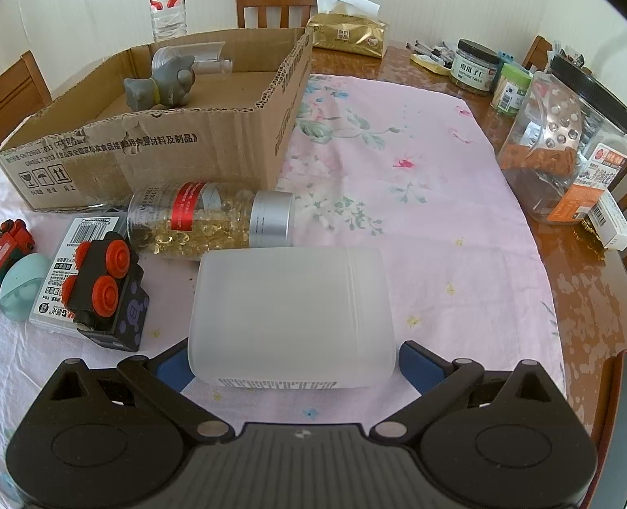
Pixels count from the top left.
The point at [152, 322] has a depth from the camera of 150 mm.
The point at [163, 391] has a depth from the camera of 66 mm.
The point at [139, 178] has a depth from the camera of 167 mm.
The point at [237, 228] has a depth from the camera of 145 mm.
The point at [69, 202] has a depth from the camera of 186 mm.
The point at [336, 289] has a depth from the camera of 119 mm.
